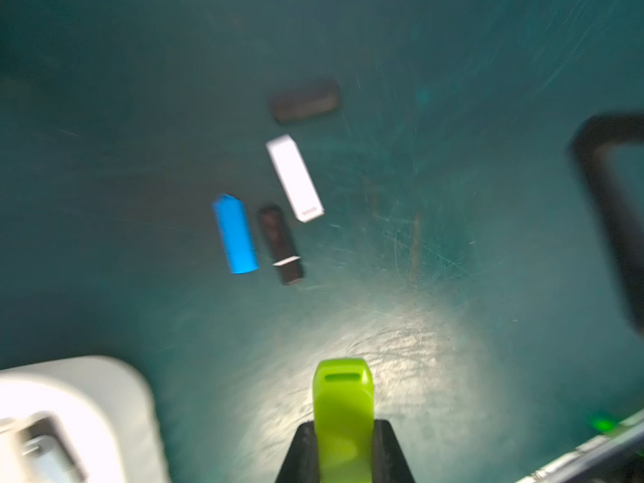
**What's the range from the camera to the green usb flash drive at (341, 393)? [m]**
The estimated depth of the green usb flash drive at (341, 393) from the camera is 0.081 metres.

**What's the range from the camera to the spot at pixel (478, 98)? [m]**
The estimated depth of the spot at pixel (478, 98) from the camera is 0.226 metres.

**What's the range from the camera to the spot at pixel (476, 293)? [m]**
The estimated depth of the spot at pixel (476, 293) from the camera is 0.230 metres.

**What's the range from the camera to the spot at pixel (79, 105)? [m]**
The estimated depth of the spot at pixel (79, 105) from the camera is 0.225 metres.

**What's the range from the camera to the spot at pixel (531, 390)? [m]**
The estimated depth of the spot at pixel (531, 390) from the camera is 0.232 metres.

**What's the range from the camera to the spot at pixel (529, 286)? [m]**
The estimated depth of the spot at pixel (529, 286) from the camera is 0.230 metres.

